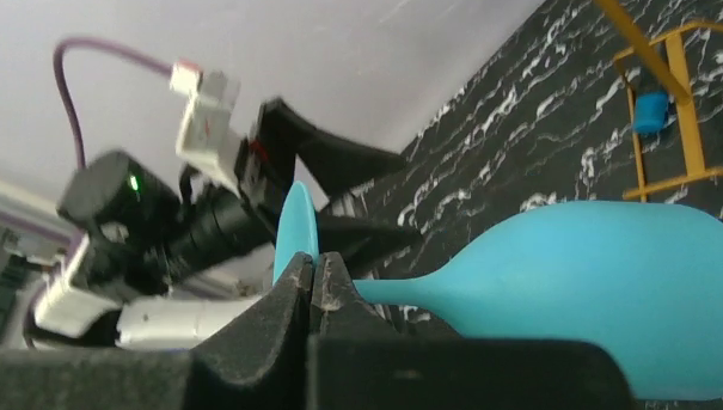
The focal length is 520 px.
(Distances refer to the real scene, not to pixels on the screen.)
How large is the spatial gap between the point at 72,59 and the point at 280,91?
266 mm

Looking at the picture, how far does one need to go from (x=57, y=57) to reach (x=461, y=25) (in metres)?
0.520

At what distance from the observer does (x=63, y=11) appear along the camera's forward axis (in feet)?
1.962

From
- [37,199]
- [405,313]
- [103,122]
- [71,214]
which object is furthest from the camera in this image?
[37,199]

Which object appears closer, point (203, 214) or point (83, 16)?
point (203, 214)

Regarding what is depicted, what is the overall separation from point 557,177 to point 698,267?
0.369 meters

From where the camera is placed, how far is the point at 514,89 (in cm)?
65.0

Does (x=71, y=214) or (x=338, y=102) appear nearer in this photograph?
(x=71, y=214)

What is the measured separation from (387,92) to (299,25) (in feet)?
0.533

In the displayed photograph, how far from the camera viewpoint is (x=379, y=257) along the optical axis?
1.204 feet

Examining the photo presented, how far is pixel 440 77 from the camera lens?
29.62 inches

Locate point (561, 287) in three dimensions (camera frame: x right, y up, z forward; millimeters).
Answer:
(69, -28, 181)

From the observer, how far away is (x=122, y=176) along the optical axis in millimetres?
333

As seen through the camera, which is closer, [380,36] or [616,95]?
[616,95]

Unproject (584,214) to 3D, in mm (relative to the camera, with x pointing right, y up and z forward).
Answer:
(85, -4, 199)

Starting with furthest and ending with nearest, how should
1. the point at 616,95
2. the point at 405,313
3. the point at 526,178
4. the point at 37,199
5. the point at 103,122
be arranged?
the point at 37,199 → the point at 103,122 → the point at 405,313 → the point at 526,178 → the point at 616,95

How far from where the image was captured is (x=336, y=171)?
1.453 feet

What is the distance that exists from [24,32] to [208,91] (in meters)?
0.443

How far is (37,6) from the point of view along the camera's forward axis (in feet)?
1.935

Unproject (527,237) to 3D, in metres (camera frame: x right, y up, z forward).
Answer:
(0.061, -0.012, 0.193)

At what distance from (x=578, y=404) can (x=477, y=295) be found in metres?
0.158

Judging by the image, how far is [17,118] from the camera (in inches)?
26.27

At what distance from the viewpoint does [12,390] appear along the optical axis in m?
0.031
